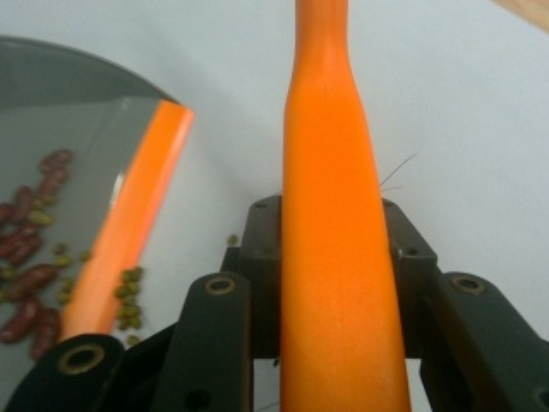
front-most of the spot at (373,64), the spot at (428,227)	The spot at (428,227)
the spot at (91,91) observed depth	190 mm
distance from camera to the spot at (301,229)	80 mm
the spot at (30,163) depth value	174 mm
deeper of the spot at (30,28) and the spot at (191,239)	The spot at (30,28)
